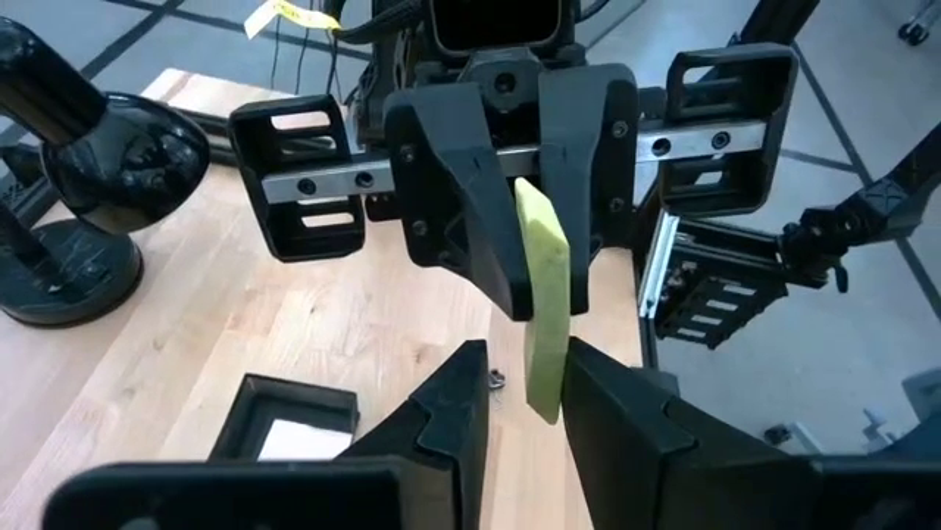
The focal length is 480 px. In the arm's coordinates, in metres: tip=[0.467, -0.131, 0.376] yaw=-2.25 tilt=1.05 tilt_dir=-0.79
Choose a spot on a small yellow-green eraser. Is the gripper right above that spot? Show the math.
Small yellow-green eraser: at (544, 236)
Spot straight below the gripper: (518, 353)
Error right in the picture ≈ -0.002 m
Error up in the picture ≈ 0.009 m
Picture right, in the arm's axes = (cos(yaw), sin(yaw)) = (cos(-2.25), sin(-2.25)) = (-0.628, -0.778)
Picture up, in the arm's axes = (-sin(yaw), cos(yaw)) = (0.778, -0.628)
Move = error right × picture right + error up × picture up = -0.002 × (-0.628, -0.778) + 0.009 × (0.778, -0.628) = (0.008, -0.004) m
Goal = tip + move = (0.467, -0.131) + (0.008, -0.004) = (0.475, -0.135) m
Length of the move = √(0.008² + (-0.004)²) = 0.009 m
Lined up (within 0.02 m)? 0.009 < 0.02, so yes
